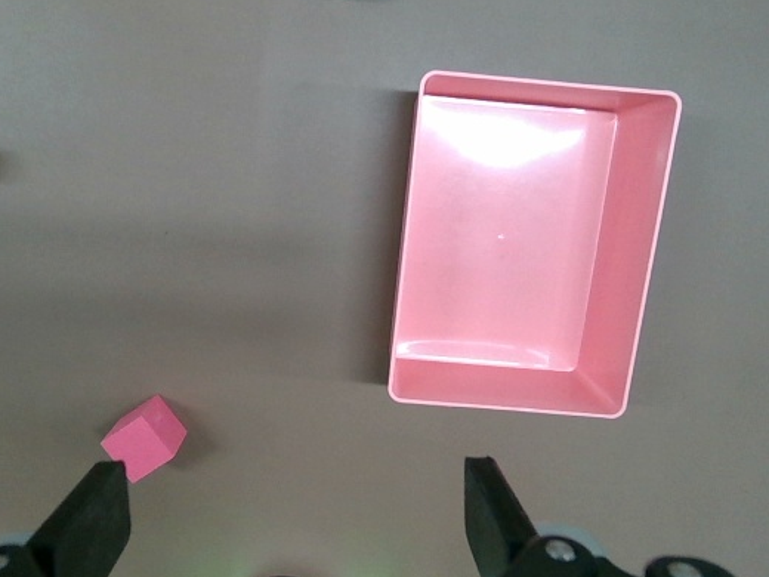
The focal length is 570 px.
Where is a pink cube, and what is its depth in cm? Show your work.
Location: (145, 440)
Endpoints: (126, 414), (163, 462)
Apparent size = sqrt((163 - 126)**2 + (462 - 414)**2) = 61 px
True size ~ 6.8 cm
Depth = focal length * true size / apparent size = 570 * 6.8 / 61 = 63.5 cm
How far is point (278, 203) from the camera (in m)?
0.642
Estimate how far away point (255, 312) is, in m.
0.666
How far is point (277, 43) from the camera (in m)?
0.611
